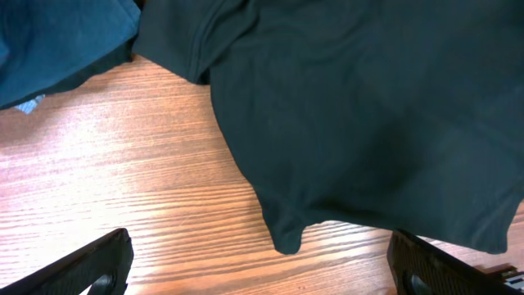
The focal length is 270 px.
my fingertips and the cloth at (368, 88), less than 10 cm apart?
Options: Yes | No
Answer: No
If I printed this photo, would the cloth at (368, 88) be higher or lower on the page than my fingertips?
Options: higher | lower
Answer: higher
